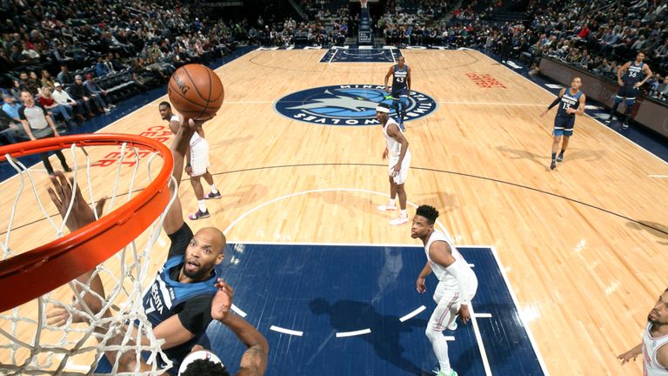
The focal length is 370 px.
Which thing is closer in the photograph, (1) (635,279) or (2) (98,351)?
(2) (98,351)

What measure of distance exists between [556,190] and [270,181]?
5105 millimetres

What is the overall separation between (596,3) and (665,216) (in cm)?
1946

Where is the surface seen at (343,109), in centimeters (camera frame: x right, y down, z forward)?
(27, -233, 1084)

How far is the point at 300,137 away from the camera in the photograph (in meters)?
8.88

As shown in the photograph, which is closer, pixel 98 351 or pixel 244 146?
pixel 98 351

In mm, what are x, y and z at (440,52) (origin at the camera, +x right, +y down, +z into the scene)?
(5901, -7491, 20297)

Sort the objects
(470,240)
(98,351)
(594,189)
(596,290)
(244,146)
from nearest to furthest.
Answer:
1. (98,351)
2. (596,290)
3. (470,240)
4. (594,189)
5. (244,146)

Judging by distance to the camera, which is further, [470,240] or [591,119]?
[591,119]

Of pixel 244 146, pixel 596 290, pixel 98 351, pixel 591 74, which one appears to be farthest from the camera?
pixel 591 74

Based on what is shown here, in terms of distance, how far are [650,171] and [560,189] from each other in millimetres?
2267

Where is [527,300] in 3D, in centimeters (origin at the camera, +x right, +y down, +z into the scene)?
(220, 128, 417)

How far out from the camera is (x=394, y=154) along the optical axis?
534 centimetres

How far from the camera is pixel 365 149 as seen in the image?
26.6 ft

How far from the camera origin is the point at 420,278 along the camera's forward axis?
3.35 metres

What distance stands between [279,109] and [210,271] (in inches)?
362

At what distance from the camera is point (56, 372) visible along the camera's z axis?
1.51m

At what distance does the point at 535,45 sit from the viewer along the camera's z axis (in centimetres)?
1653

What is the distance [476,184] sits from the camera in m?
6.67

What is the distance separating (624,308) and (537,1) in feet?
92.1

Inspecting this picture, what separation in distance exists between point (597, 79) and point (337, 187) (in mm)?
9901

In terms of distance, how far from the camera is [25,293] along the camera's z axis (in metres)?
1.16

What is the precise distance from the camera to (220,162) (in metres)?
7.71
